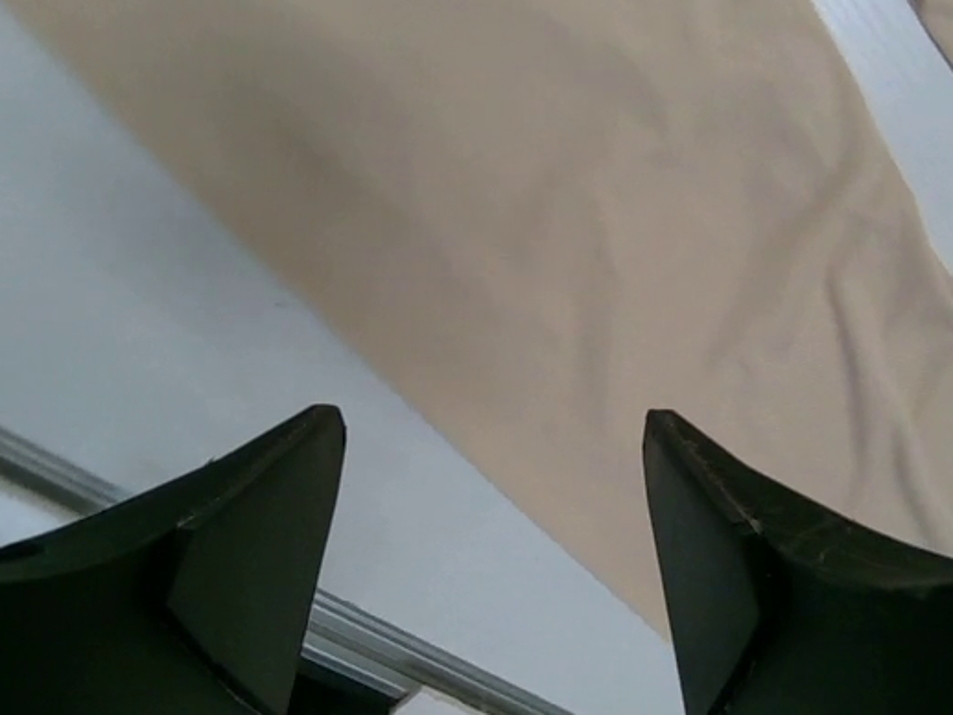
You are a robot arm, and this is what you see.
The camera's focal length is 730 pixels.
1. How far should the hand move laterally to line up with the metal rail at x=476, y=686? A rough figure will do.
2 centimeters left
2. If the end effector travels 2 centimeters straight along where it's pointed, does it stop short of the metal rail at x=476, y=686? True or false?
true
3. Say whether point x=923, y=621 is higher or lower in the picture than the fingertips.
lower
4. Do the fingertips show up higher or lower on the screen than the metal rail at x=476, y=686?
higher
